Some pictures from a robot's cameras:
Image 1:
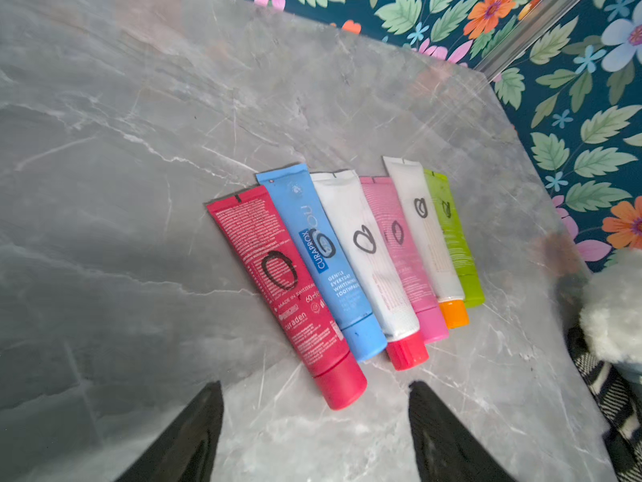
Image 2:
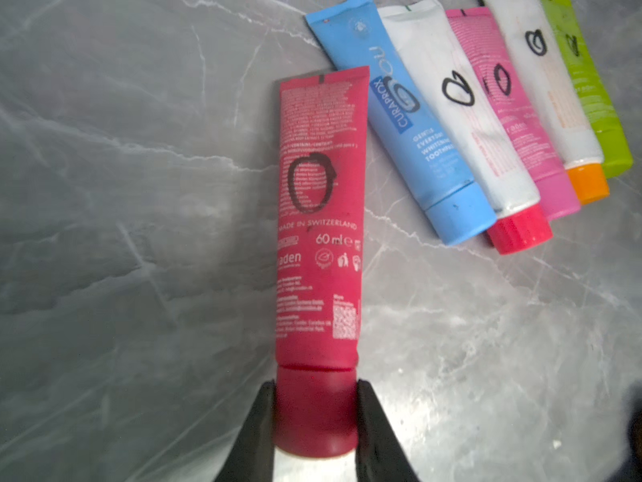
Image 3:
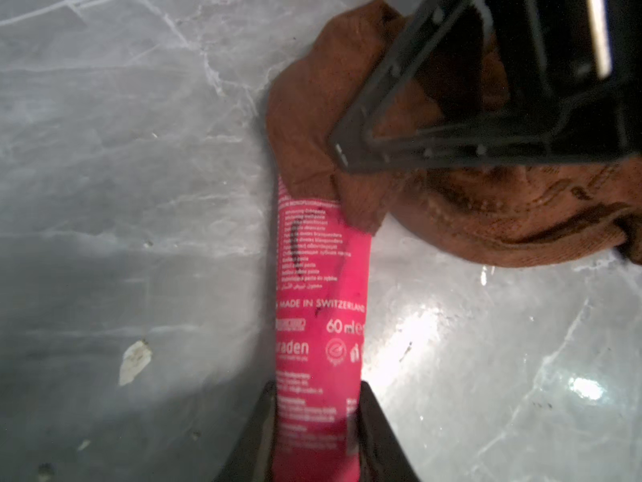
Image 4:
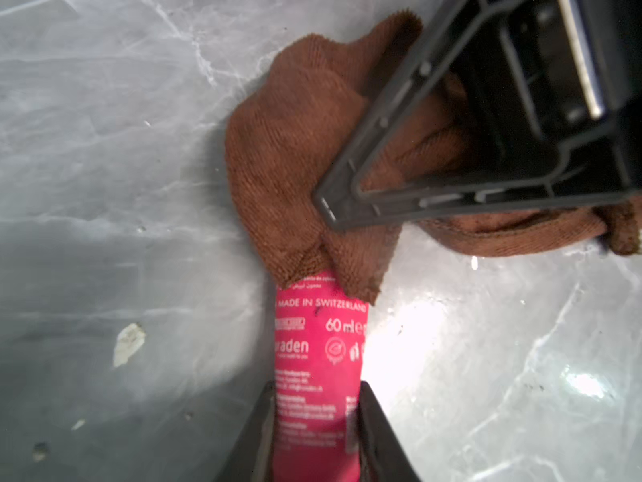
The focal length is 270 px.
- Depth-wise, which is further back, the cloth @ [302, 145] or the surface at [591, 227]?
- The surface at [591, 227]
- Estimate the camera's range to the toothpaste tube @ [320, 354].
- Approximately 8.8 centimeters
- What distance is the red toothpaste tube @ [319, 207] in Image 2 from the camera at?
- Approximately 9.9 centimeters
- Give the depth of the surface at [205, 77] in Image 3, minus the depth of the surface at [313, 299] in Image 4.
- 2.5 centimeters
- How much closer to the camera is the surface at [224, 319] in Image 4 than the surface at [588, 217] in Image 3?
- 2.2 centimeters
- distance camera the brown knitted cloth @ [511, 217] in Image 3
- Approximately 11.6 centimeters
